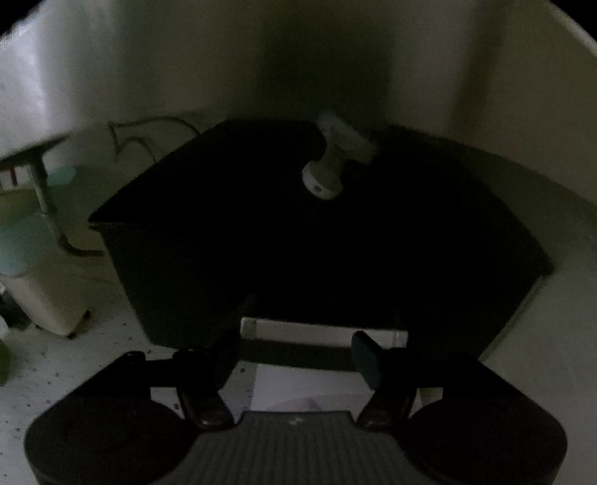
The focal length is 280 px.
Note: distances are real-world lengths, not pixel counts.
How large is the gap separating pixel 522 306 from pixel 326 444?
0.296m

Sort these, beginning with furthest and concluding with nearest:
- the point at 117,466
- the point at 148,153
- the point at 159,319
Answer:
1. the point at 148,153
2. the point at 159,319
3. the point at 117,466

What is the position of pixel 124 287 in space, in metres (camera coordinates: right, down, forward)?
(-0.168, 0.017, 0.224)

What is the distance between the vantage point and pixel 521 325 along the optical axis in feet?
0.802

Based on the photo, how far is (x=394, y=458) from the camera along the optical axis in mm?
44

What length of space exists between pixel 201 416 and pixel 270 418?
0.017m

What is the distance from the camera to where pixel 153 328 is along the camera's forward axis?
256mm

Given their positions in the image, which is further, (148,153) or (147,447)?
(148,153)

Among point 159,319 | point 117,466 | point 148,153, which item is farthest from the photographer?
point 148,153

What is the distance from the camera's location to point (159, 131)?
0.487 meters

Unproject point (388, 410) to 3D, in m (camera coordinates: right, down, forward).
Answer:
(0.022, 0.035, 0.061)

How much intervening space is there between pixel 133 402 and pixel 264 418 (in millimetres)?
35

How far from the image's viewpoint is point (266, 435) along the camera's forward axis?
0.167 feet

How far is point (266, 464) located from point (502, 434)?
5.4 centimetres

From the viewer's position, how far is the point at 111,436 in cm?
4.2

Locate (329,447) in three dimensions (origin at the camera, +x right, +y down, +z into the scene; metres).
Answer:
(0.006, 0.036, 0.048)

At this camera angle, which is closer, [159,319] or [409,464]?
[409,464]

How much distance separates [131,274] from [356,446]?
240 mm

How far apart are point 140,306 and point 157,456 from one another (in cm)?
23.7

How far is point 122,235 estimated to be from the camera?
19.4cm

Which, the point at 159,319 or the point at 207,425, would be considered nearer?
the point at 207,425

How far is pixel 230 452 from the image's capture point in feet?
0.150

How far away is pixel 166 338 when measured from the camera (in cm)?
26.4
